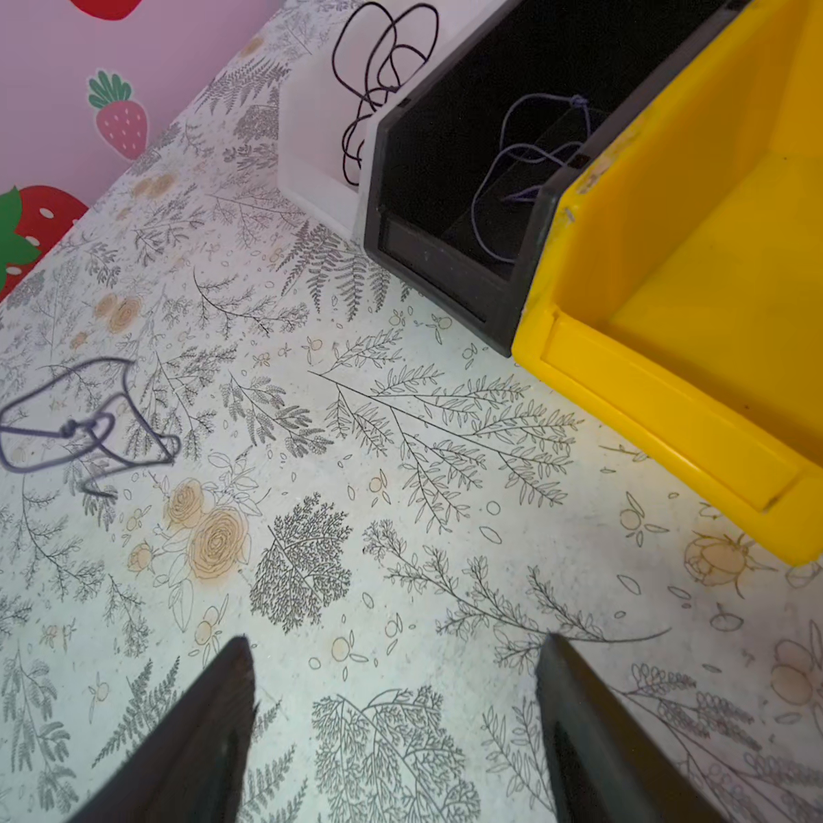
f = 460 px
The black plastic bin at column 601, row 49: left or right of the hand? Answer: Right
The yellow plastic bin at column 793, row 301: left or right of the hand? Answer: Right
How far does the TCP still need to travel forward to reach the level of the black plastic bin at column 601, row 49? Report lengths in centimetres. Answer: 26.0 centimetres
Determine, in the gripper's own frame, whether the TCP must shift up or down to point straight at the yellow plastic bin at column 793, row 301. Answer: Up
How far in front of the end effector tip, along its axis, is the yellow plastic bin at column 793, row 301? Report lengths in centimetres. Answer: 13.3 centimetres
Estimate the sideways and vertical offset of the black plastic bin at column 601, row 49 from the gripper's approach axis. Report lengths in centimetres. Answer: 11.6 centimetres to the right, 13.9 centimetres up
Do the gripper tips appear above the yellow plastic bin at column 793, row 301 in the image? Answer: No
